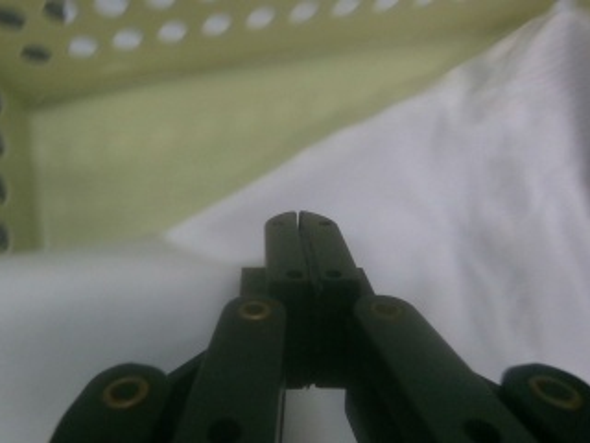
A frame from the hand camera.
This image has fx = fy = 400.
Looking through the camera, the cloth seen at (476, 213) is about 0.138 metres away.
Looking through the camera, the point at (253, 122) is about 0.146 metres away.
Looking through the camera, the point at (102, 107) is about 0.140 metres away.
